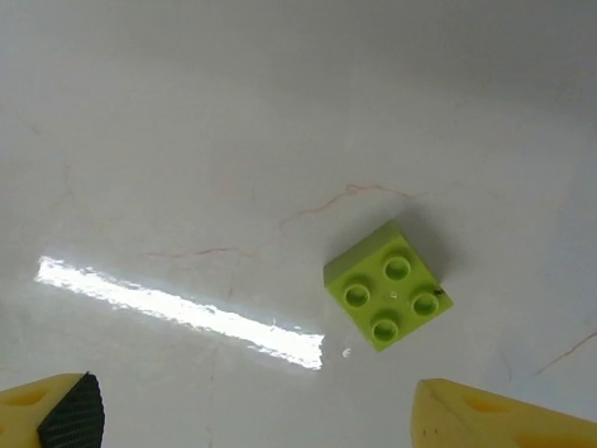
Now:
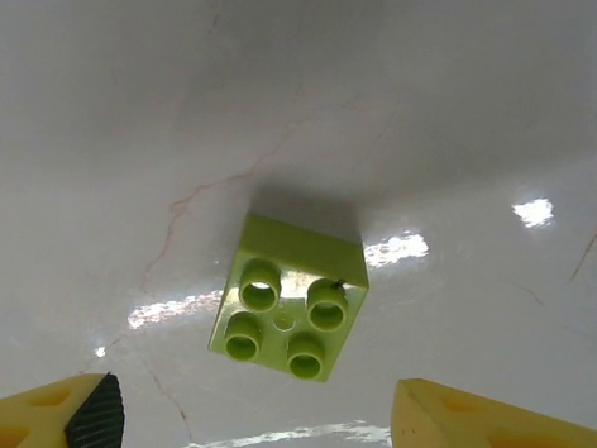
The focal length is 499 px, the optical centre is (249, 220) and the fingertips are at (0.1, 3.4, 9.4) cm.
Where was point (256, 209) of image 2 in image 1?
[398, 220]
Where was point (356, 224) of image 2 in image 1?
[443, 269]
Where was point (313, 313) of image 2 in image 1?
[416, 301]
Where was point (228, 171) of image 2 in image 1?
[400, 187]
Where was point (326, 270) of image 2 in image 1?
[435, 280]
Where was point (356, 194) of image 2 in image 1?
[459, 248]
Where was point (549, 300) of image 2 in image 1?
[515, 379]
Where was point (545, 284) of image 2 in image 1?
[520, 367]
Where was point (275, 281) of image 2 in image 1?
[411, 267]
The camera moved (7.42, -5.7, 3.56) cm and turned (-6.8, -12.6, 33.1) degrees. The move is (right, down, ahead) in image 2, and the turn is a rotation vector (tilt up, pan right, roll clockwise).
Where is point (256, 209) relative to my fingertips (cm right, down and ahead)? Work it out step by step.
Same point in image 1: (398, 220)
Lens distortion: small
Without the rotation = (398, 220) rotated by (6.8, 12.6, -33.1) degrees = (480, 37)
Disparity in x = 480 − 256 = 224 px
Pixels from centre = 480 − 249 = 231 px
Depth = (focal length × move right − pixels from centre × move ahead) / disparity = (499 × 7.42 − 231 × 3.56) / 224 = (3702.58 − 822.36) / 224 = 2880.22 / 224 = 12.9 cm
Right of the camera = (x − centre x) × depth / focal length = (256 − 249) × 12.9 / 499 = 0.2 cm
Down from the camera = (y − centre y) × depth / focal length = (209 − 220) × 12.9 / 499 = -0.3 cm
From the fingertips = (right, down, depth) − fingertips = (0.2, -0.3, 12.9) − (0.1, 3.4, 9.4) = (0.1, -3.7, 3.5) cm
Between the fingers? no
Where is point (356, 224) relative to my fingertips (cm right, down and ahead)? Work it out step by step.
Same point in image 1: (443, 269)
Lens distortion: small
Without the rotation = (443, 269) rotated by (6.8, 12.6, -33.1) degrees = (557, 53)
Disparity in x = 557 − 356 = 201 px
Pixels from centre = 557 − 249 = 308 px
Depth = (focal length × move right − pixels from centre × move ahead) / disparity = (499 × 7.42 − 308 × 3.56) / 201 = (3702.58 − 1096.48) / 201 = 2606.1 / 201 = 13.0 cm
Right of the camera = (x − centre x) × depth / focal length = (356 − 249) × 13.0 / 499 = 2.8 cm
Down from the camera = (y − centre y) × depth / focal length = (224 − 220) × 13.0 / 499 = 0.1 cm
From the fingertips = (right, down, depth) − fingertips = (2.8, 0.1, 13.0) − (0.1, 3.4, 9.4) = (2.7, -3.3, 3.6) cm
Between the fingers? no
